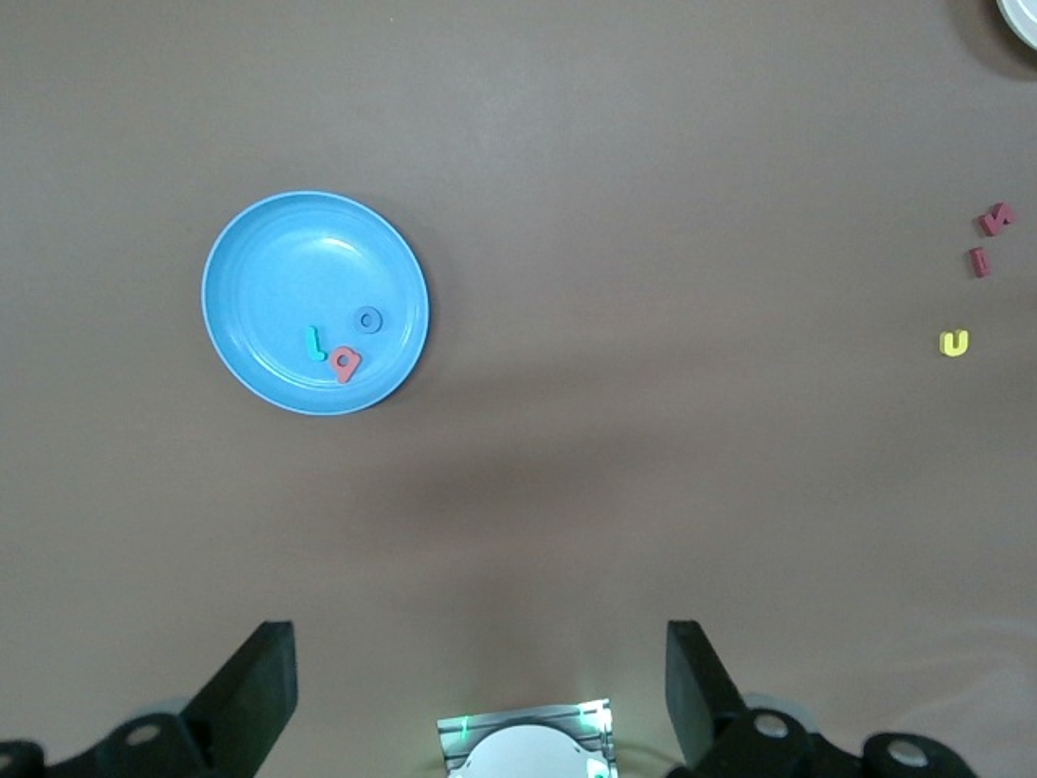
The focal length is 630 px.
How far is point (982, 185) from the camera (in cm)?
57.1
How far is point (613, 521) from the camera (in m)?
0.65
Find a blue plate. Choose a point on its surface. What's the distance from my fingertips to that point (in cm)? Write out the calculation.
Where the fingertips would meet: pixel (484, 633), depth ≈ 16.4 cm
Blue plate: pixel (315, 292), depth ≈ 56.6 cm
Ahead = object depth - fingertip depth = 56.6 - 16.4 = 40.2 cm
Right of the fingertips ≈ -17.8 cm
Down from the fingertips ≈ -15.6 cm
Total distance = √(ahead² + right² + down²) = √(40.2² + (-17.8)² + (-15.6)²) = 46.7 cm
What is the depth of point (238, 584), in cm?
64.6
